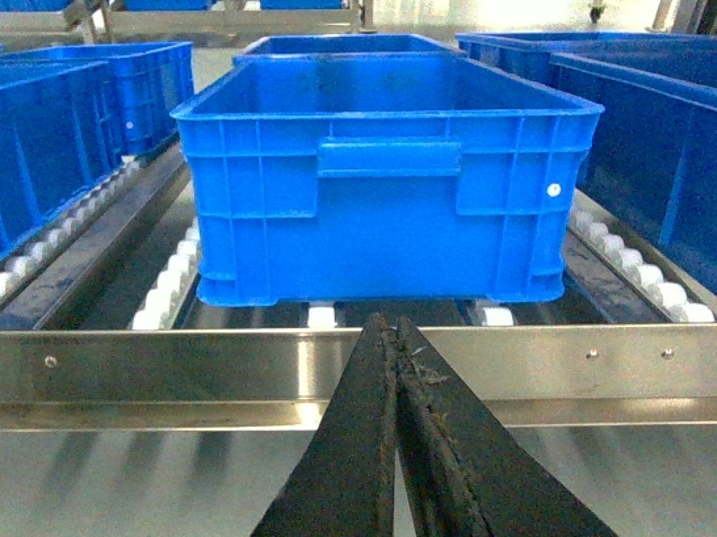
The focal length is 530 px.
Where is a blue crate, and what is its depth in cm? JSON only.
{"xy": [435, 155], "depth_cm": 37.2}
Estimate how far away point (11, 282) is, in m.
0.53
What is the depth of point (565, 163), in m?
0.39
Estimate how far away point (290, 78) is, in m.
0.77
